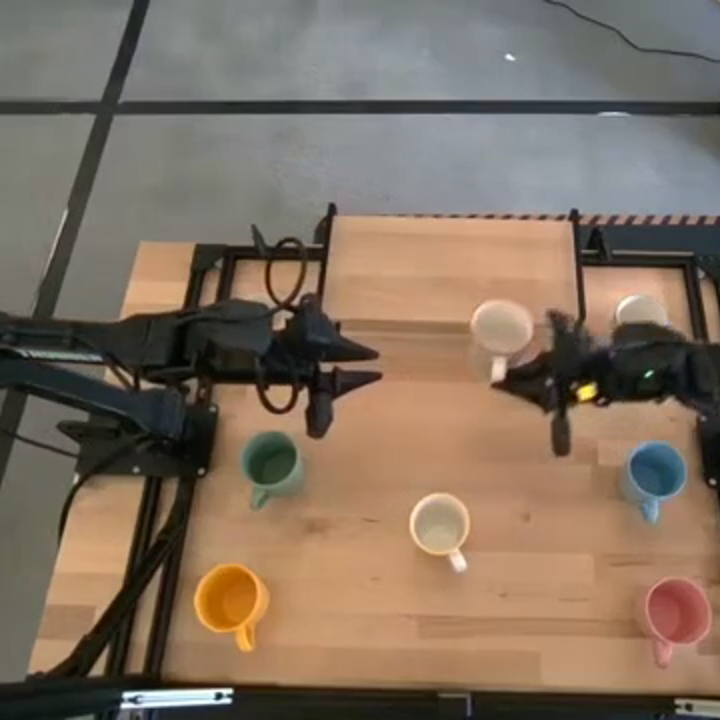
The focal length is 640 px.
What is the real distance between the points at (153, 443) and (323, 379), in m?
0.340
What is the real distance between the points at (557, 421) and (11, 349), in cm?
60.6
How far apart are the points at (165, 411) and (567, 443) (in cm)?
57.3
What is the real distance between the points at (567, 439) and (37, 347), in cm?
59.0
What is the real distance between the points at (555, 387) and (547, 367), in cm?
2.7
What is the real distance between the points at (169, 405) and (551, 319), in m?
0.559
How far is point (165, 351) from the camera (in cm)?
68.6
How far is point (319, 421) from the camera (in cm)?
71.3
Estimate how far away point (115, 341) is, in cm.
69.1
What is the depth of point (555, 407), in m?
0.782
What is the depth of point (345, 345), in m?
0.794
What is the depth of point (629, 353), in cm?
69.1
